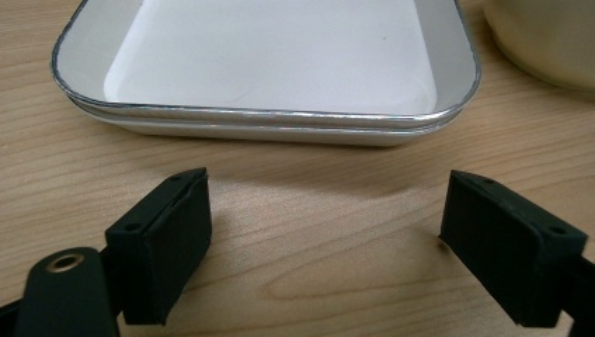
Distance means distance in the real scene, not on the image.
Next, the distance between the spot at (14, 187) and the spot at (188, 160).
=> about 6.1 cm
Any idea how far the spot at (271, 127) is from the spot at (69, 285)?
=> about 6.5 cm
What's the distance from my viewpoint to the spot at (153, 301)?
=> about 6.3 cm
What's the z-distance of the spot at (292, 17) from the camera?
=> about 14.9 cm
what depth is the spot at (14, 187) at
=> about 10.9 cm
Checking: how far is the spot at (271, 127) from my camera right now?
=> about 9.9 cm
